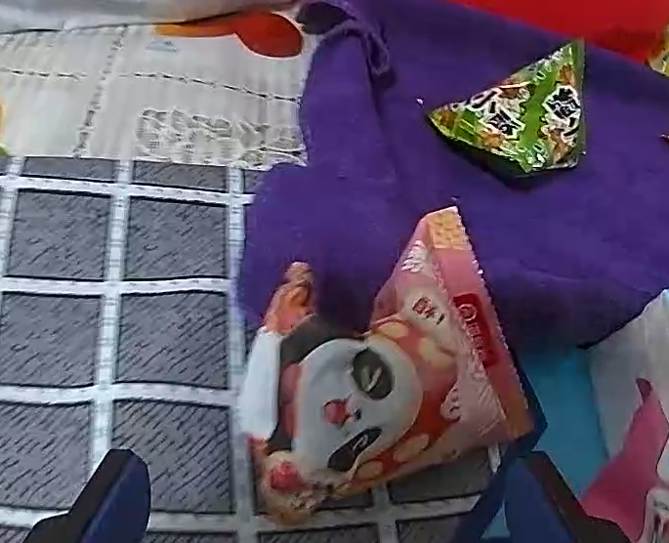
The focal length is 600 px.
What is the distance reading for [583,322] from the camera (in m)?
0.205

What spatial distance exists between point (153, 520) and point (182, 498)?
11 millimetres

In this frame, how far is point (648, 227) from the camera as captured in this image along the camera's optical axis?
0.289m

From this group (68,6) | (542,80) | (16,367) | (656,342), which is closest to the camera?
(16,367)

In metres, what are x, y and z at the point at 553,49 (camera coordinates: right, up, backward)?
(0.135, 0.138, -0.337)

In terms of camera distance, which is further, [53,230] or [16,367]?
[53,230]

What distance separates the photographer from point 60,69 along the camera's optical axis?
0.260 meters

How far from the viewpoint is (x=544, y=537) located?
0.277 feet

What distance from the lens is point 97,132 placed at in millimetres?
239

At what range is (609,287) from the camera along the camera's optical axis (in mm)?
203

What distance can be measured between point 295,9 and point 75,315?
0.239 meters

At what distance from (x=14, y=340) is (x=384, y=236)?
0.123 m

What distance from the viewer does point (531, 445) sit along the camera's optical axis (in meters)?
0.197

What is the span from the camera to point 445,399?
0.147 meters

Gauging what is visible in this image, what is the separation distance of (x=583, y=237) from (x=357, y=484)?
0.176 m

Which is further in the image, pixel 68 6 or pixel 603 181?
pixel 603 181

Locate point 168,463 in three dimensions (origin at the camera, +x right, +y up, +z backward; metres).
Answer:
(-0.048, -0.055, -0.164)

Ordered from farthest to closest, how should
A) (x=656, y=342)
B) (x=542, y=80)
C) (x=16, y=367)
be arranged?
(x=542, y=80) > (x=656, y=342) > (x=16, y=367)

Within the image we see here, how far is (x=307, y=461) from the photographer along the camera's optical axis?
0.142 m

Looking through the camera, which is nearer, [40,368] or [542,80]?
[40,368]

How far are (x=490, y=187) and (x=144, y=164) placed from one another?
15.4cm

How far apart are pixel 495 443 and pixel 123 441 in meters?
0.119

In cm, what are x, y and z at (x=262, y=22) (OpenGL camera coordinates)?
(-4.1, 14.2, -32.1)
